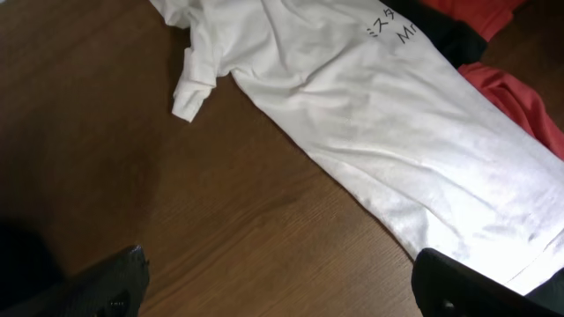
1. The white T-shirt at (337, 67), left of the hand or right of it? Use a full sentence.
Aligning the TCP with the white T-shirt at (337, 67) requires a shift to the right.
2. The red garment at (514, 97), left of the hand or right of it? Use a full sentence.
Aligning the TCP with the red garment at (514, 97) requires a shift to the right.
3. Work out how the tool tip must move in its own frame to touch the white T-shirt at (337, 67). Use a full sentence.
The gripper should go 2.4 inches right, 1.3 inches up and 9.8 inches forward.
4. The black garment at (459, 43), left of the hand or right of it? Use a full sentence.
Aligning the TCP with the black garment at (459, 43) requires a shift to the right.
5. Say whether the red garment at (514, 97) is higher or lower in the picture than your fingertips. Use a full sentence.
In the picture, the red garment at (514, 97) appears higher than the fingertips.
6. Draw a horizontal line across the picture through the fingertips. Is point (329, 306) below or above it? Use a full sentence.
In the picture, point (329, 306) is below the fingertips.
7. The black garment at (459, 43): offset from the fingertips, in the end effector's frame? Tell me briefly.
Shift 7.8 inches right, 2.2 inches up and 10.6 inches forward.
